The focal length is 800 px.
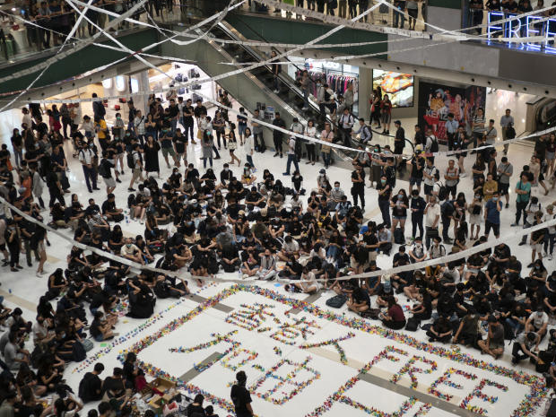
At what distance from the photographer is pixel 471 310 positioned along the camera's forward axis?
1330 cm

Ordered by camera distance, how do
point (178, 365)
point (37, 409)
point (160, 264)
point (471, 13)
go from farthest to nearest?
point (471, 13) → point (160, 264) → point (178, 365) → point (37, 409)

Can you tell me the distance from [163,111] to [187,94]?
634cm

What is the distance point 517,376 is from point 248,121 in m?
12.6

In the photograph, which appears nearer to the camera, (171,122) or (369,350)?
(369,350)

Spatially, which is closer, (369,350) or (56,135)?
(369,350)

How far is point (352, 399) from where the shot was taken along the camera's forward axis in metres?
12.3

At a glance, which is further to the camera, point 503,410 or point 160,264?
point 160,264

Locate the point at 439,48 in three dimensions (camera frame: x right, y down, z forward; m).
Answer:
(4.31, -4.26, 21.25)

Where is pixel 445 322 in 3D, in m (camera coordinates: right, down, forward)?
(2.86, 1.95, 13.47)

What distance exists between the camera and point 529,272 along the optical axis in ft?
50.2

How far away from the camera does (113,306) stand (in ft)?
49.4

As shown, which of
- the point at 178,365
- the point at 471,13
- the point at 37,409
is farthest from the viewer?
the point at 471,13

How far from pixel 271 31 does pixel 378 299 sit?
12261 mm

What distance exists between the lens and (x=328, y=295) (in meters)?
15.2

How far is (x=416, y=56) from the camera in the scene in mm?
21664

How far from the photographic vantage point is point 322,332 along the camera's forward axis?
46.3 ft

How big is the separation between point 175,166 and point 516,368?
12.0 metres

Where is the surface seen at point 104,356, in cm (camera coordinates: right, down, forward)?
(-293, 251, 1372)

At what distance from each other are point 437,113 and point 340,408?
1392 cm

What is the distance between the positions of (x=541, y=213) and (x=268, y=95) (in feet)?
35.2

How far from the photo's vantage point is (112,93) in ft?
93.8

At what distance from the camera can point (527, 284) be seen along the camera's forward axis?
13.9 m
